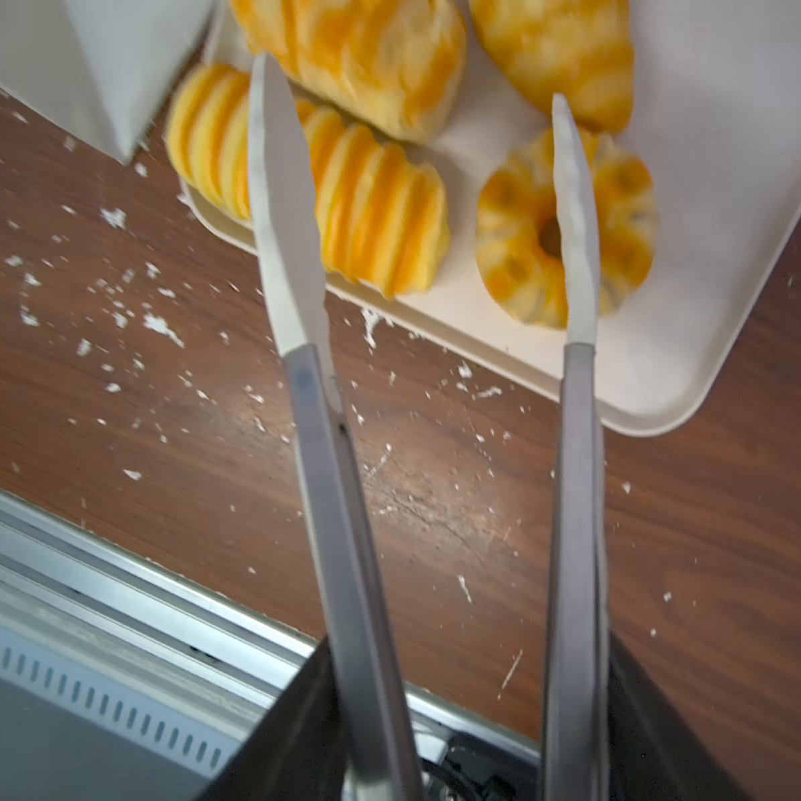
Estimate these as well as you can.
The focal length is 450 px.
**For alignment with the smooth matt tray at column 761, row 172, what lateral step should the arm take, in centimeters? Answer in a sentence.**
Relative to the jaws, the side-to-side position of the smooth matt tray at column 761, row 172 is 17.2 centimeters to the right.

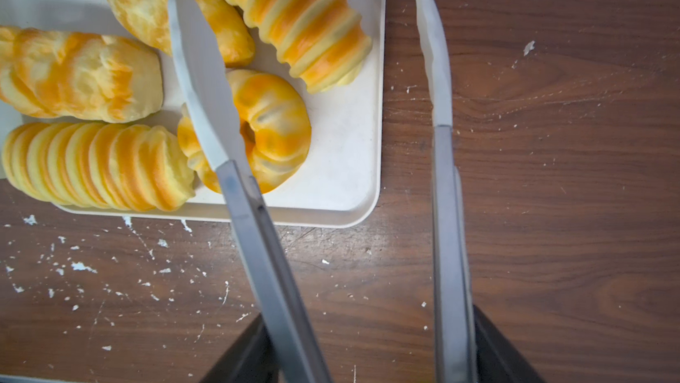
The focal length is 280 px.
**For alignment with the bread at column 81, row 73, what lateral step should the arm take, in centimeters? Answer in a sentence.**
Relative to the jaws, the side-to-side position of the bread at column 81, row 73 is 20.9 centimeters to the left.

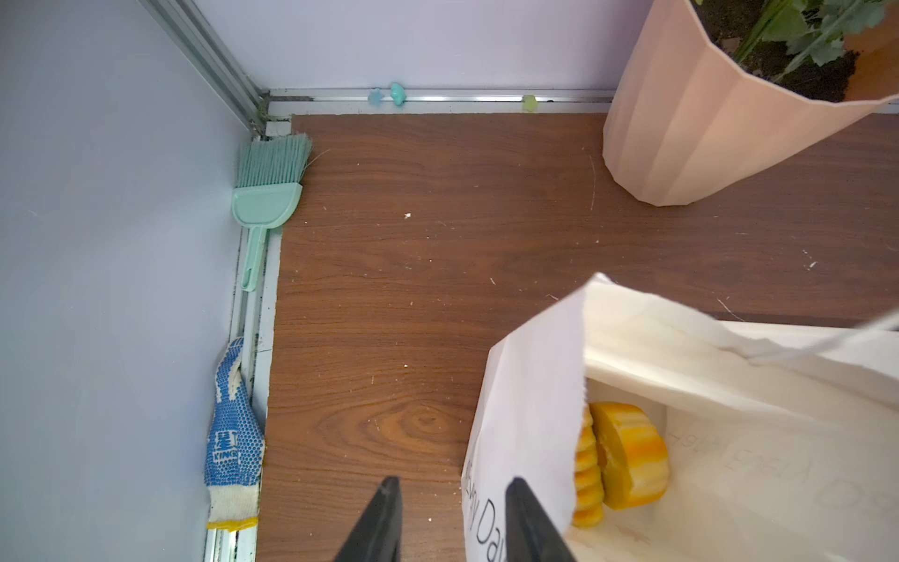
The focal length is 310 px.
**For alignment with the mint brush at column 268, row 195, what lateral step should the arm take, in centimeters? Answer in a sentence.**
Relative to the jaws, the side-to-side position of the mint brush at column 268, row 195 is 24.3 centimeters to the left.

